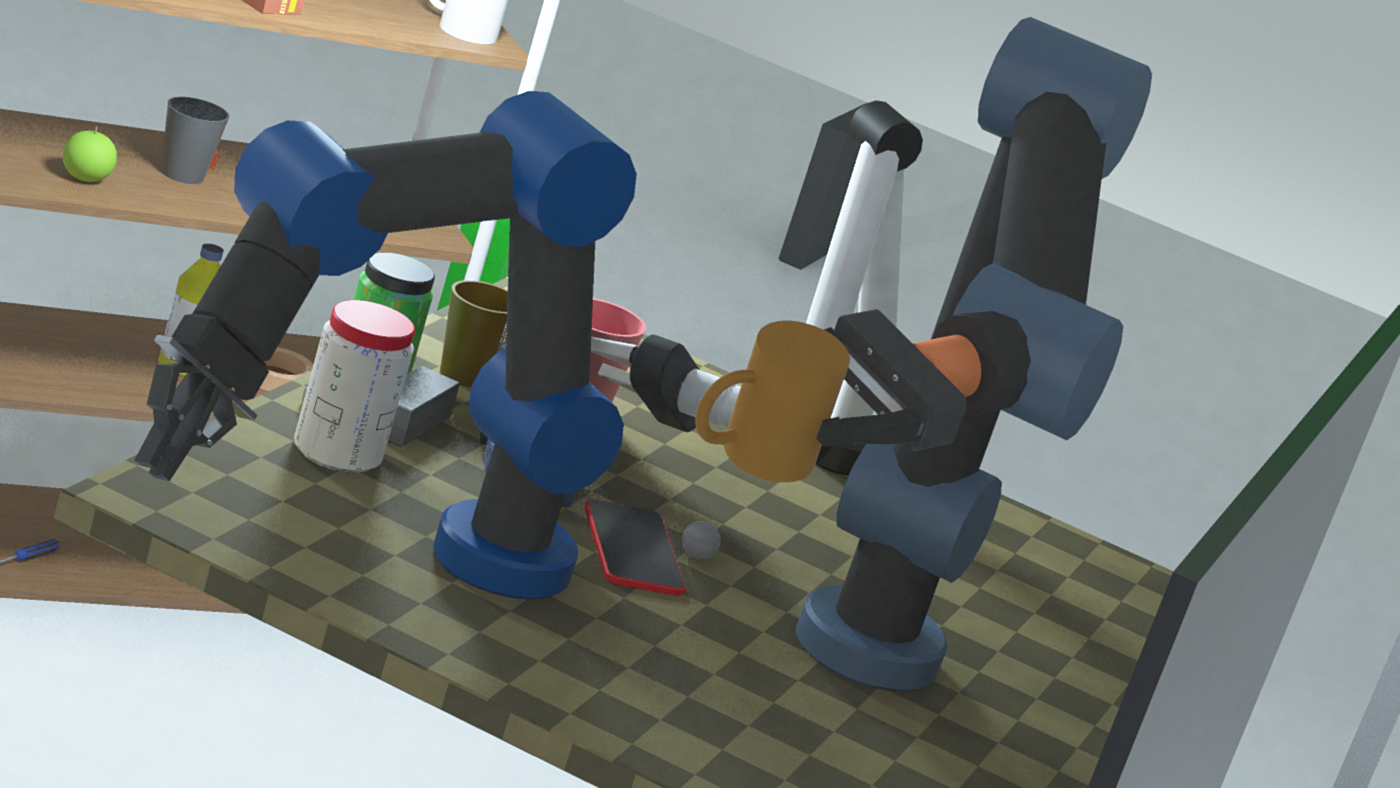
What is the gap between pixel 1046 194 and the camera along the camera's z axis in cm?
250.4

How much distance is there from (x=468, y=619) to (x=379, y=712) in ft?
5.04

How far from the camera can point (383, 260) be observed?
119.81 inches

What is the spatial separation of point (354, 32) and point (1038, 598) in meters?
1.36

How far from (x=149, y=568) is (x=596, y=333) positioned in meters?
1.45

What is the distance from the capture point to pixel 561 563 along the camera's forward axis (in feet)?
8.96

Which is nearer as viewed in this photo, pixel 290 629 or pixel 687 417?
pixel 290 629

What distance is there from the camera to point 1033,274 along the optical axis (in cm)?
245.1

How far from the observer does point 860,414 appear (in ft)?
10.43

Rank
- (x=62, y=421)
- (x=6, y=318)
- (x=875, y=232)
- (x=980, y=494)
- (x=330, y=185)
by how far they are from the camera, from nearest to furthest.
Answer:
1. (x=330, y=185)
2. (x=980, y=494)
3. (x=875, y=232)
4. (x=6, y=318)
5. (x=62, y=421)

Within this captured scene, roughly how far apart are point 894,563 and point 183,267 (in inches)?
111.76

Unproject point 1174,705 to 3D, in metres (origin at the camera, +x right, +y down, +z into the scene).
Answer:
(0.379, 0.249, 2.476)

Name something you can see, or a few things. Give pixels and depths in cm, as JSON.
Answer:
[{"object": "ball", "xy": [701, 540], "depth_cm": 288.3}, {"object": "cup", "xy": [472, 329], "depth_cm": 308.4}]

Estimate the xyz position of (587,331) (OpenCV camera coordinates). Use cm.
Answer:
(-9.6, -5.3, 265.4)

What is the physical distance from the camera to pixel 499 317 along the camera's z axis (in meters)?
3.08

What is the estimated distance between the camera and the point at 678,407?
2974 millimetres

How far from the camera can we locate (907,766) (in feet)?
8.70

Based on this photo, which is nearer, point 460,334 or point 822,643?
point 822,643
